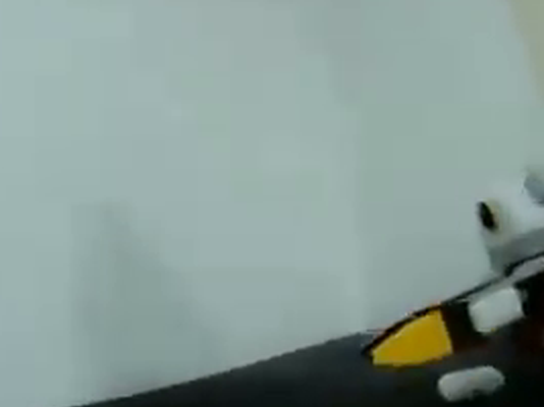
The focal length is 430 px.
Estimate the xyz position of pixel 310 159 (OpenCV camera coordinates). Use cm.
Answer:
(8.4, -9.5, 93.4)

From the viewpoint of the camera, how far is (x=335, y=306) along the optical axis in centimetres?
88.5

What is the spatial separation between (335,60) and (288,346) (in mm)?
672

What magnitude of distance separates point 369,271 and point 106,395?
0.621 metres

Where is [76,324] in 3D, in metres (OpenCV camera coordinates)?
(-0.280, 0.170, 0.557)

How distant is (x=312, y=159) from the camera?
3.075ft

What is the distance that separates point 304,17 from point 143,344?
0.879 meters

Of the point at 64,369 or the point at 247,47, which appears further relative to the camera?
the point at 247,47

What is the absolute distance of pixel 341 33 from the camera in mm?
991

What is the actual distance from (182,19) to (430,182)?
599mm

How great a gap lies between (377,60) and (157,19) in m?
0.482

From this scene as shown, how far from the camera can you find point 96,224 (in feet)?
2.013

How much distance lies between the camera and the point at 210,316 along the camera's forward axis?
2.309ft

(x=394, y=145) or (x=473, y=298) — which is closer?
(x=473, y=298)

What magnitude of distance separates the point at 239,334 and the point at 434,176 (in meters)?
0.495

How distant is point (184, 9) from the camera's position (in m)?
0.818

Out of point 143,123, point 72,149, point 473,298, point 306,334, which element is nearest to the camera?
point 473,298

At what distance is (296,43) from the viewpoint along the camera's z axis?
1.005 m

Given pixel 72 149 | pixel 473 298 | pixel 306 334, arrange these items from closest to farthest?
1. pixel 473 298
2. pixel 72 149
3. pixel 306 334

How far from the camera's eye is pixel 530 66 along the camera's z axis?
0.671 meters

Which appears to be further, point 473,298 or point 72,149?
point 72,149

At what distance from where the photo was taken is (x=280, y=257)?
2.701 ft

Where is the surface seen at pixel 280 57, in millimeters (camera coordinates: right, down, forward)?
(22, -336, 955)
